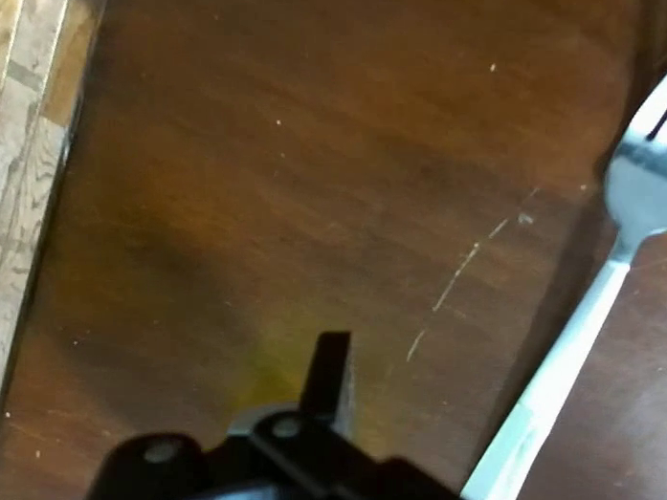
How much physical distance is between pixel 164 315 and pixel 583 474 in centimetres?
15.6

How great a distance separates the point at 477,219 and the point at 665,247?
56 mm

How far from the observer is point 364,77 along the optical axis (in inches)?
7.88

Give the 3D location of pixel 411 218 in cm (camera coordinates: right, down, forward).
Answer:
(2.4, -1.0, 21.4)

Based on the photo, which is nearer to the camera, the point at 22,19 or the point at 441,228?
the point at 441,228

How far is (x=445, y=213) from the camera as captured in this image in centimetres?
21.1

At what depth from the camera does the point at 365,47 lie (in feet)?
0.646

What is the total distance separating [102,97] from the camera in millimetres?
221

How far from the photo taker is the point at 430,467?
250mm

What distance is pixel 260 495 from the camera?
0.112m

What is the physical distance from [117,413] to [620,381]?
0.182 meters

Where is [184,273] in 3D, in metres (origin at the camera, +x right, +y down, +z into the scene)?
(-0.049, 0.008, 0.240)

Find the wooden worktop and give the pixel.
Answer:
(274, 167)

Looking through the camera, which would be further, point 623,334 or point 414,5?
point 623,334

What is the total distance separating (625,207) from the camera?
0.195 metres

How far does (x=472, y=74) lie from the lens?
193mm

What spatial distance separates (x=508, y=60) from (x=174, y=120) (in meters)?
0.100

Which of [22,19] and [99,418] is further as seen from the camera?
[22,19]
